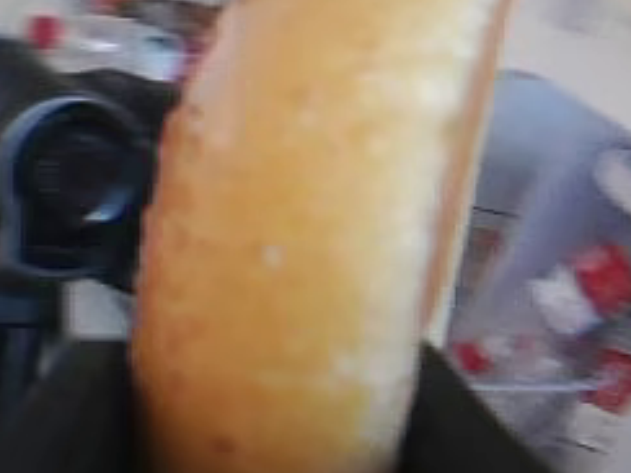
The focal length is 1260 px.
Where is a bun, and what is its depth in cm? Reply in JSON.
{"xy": [324, 133], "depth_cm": 9.9}
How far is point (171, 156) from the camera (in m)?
0.11
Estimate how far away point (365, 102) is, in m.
0.10
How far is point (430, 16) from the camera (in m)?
0.10
